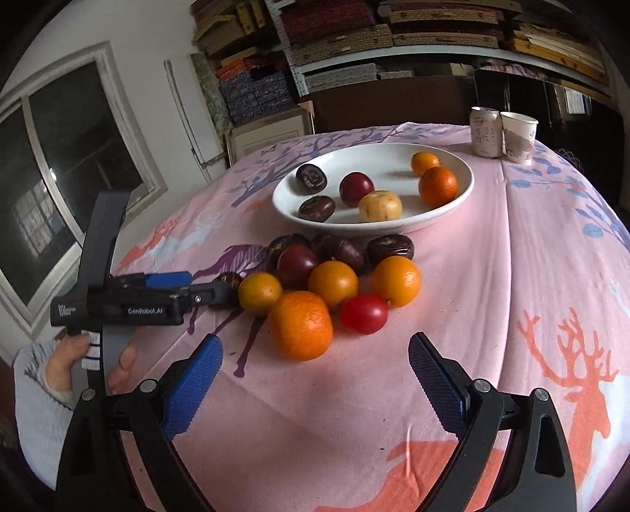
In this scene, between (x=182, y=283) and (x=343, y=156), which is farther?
(x=343, y=156)

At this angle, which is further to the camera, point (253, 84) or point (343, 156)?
point (253, 84)

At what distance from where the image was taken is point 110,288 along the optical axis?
0.420 ft

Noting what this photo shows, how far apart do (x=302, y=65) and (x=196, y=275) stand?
4.294 ft

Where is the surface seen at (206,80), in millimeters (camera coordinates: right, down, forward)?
(-745, -1278, 1146)

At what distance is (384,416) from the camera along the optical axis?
11.5cm

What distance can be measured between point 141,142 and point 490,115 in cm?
155.2

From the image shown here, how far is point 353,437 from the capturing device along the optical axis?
4.32 inches

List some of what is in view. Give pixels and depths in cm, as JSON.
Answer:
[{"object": "large rough-skinned orange", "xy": [300, 325], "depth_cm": 13.7}]

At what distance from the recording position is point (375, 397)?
0.125m

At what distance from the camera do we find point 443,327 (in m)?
0.146

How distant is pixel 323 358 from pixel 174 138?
5.080ft

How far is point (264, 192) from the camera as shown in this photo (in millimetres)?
415

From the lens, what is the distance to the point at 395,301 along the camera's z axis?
157 millimetres

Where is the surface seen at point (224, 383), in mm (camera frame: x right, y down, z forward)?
(-69, 86, 158)

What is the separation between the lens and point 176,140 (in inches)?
44.92

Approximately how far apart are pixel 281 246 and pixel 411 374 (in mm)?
168

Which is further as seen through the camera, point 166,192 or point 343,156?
point 166,192
